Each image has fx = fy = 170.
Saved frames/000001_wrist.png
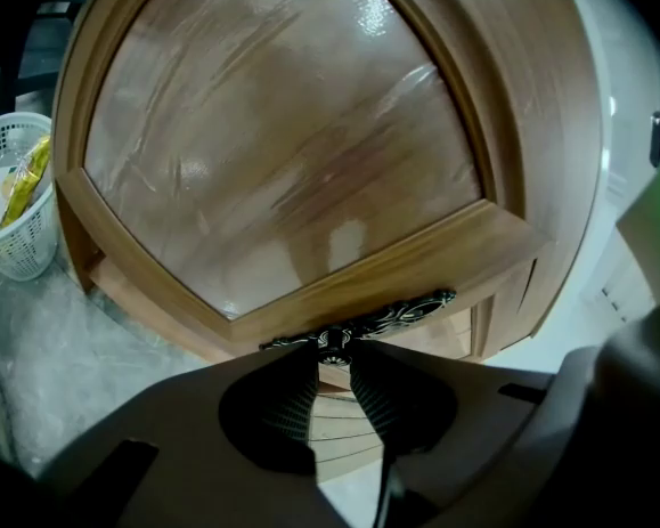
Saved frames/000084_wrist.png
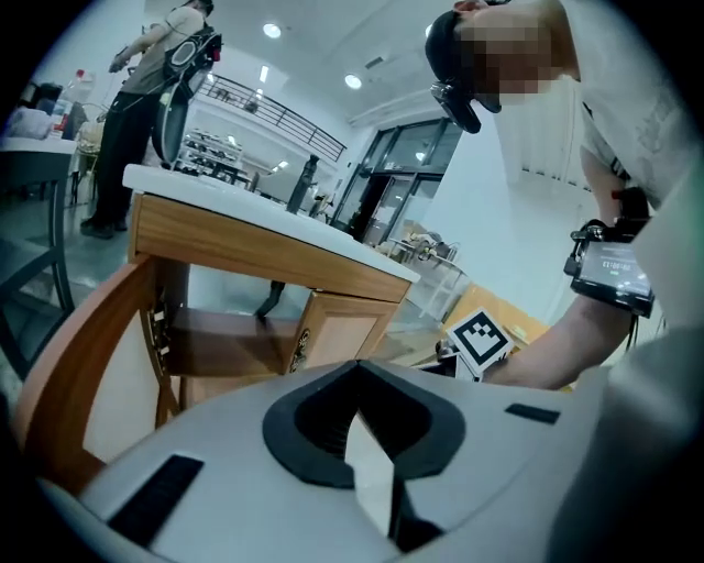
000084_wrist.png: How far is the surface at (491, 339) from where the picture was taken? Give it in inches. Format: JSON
{"result_in": 6.1}
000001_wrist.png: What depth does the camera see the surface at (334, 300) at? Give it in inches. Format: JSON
{"result_in": 4.3}
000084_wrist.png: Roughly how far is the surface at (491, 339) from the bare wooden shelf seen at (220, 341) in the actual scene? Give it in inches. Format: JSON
{"result_in": 21.7}
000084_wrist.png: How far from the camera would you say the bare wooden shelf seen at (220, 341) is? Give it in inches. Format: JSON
{"result_in": 13.8}
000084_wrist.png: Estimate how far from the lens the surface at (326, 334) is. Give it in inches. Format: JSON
{"result_in": 14.8}
